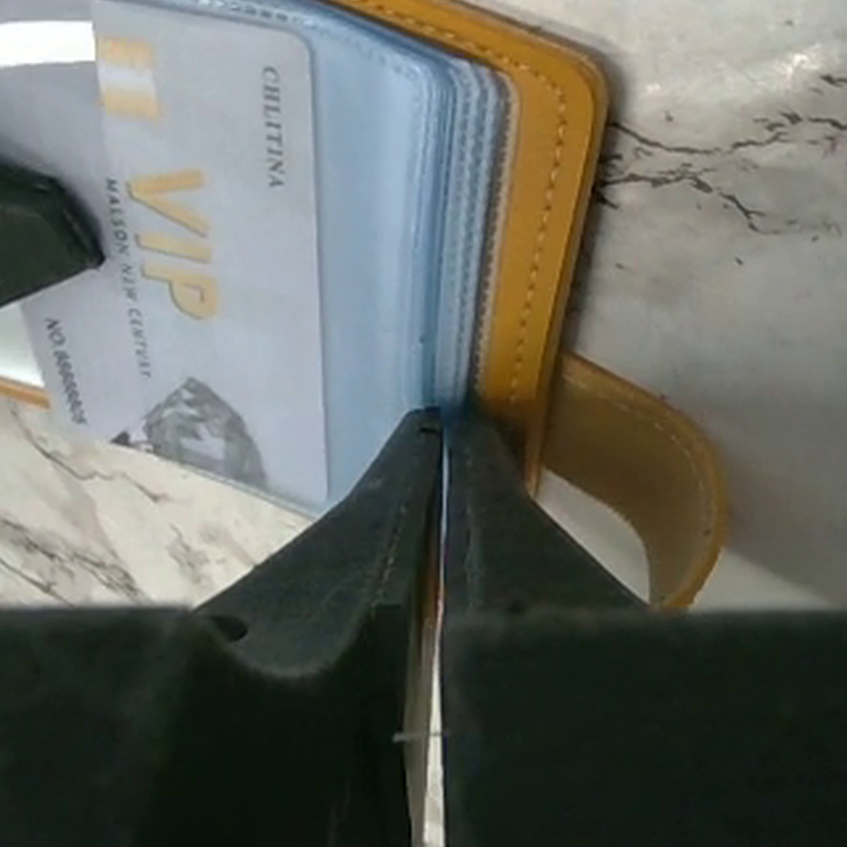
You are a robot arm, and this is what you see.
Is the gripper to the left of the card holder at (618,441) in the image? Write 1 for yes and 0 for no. 1
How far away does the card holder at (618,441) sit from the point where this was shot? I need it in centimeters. 13.8 cm
